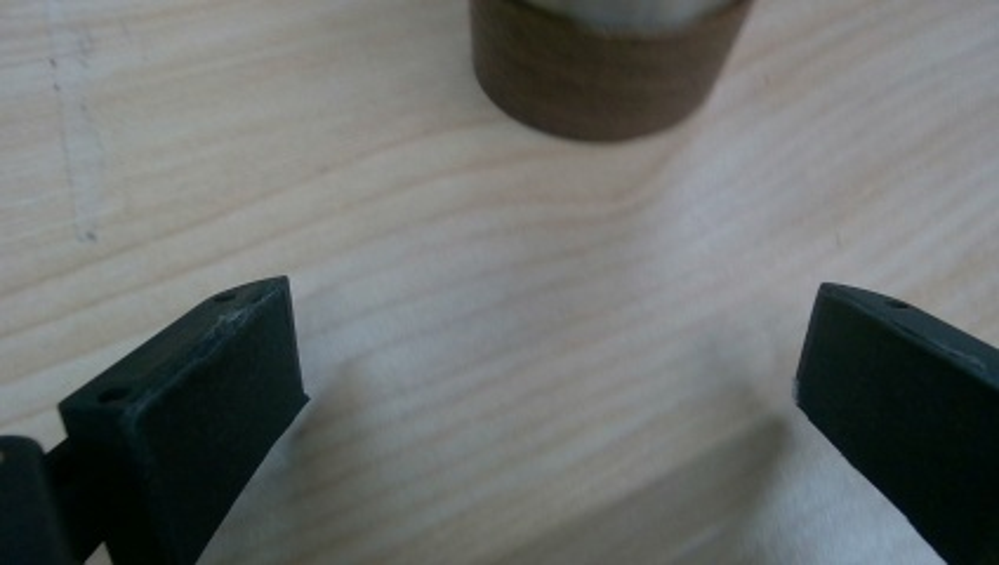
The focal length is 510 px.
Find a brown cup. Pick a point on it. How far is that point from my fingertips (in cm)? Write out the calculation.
Where the fingertips would meet: pixel (543, 316), depth ≈ 11.4 cm
Brown cup: pixel (606, 71), depth ≈ 11.0 cm
Forward = object depth - fingertip depth = 11.0 - 11.4 = -0.4 cm
Right of the fingertips ≈ 1.4 cm
Down from the fingertips ≈ -5.3 cm
Straight-line distance = sqrt(forward^2 + right^2 + down^2) = sqrt((-0.4)^2 + 1.4^2 + (-5.3)^2) = 5.5 cm
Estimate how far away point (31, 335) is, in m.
0.106
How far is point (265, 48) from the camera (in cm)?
14.6
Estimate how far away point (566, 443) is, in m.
0.098
